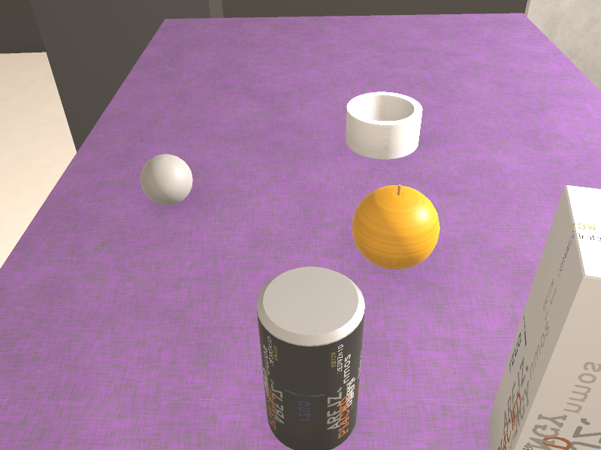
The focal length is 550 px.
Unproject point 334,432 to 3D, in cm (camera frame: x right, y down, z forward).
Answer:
(2.3, 14.0, 37.2)

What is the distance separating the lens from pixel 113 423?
0.408 meters

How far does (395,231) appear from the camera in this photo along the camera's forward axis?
0.486 m

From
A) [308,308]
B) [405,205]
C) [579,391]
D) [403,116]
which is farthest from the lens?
[403,116]

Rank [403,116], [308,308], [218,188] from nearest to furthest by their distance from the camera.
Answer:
[308,308], [218,188], [403,116]

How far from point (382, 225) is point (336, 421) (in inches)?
7.33

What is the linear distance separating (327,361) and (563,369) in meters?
0.125

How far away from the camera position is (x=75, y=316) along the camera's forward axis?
1.620 ft

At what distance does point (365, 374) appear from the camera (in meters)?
0.438

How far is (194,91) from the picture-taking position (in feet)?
2.871

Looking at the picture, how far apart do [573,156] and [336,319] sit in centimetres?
51.3

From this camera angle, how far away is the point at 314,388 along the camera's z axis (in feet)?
1.105

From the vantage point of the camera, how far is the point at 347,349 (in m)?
0.326

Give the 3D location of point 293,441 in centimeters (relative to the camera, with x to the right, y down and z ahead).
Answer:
(-0.5, 14.8, 37.7)

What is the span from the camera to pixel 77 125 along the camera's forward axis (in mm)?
1687

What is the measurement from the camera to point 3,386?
1.430 ft

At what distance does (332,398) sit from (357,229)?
196 mm

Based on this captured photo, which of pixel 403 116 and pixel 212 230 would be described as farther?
pixel 403 116

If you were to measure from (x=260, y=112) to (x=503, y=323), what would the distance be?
479 mm

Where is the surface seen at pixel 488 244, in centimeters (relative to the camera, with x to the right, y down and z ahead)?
(19.1, 2.0, 56.2)

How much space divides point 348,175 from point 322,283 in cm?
34.0

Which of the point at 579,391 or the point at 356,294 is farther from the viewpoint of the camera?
the point at 356,294

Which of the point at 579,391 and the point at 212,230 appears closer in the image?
the point at 579,391
